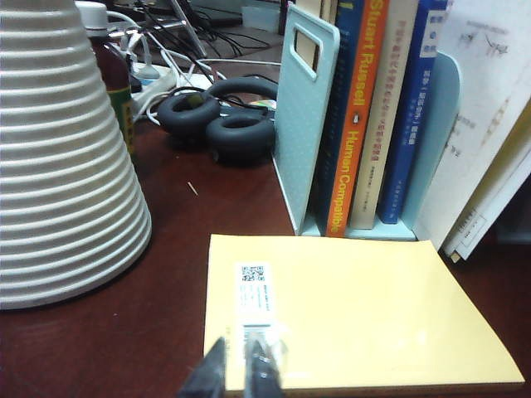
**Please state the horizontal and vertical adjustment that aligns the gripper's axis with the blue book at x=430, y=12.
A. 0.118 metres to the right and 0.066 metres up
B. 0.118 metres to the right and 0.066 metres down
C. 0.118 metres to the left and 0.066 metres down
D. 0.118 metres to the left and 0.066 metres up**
A

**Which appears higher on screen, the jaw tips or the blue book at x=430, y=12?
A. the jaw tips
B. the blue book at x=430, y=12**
B

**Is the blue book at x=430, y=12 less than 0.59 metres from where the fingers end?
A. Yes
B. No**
A

